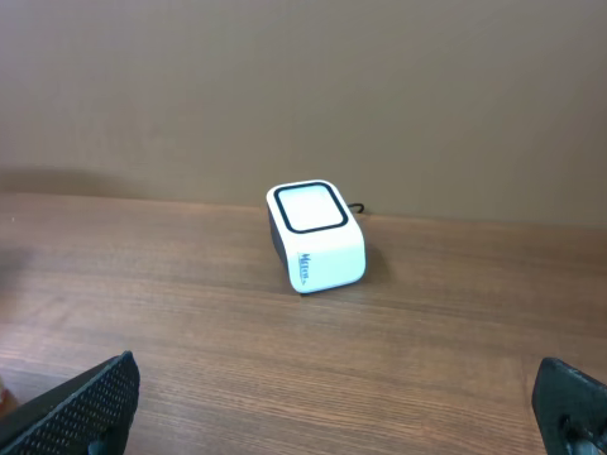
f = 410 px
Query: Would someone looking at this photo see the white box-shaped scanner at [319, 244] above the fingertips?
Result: Yes
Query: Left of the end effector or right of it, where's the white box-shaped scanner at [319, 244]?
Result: Left
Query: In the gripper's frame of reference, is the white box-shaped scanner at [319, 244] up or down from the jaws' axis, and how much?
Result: 12.8 cm down
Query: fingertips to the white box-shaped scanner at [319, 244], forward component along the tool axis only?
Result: 31.9 cm
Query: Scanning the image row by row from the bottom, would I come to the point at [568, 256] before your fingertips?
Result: No
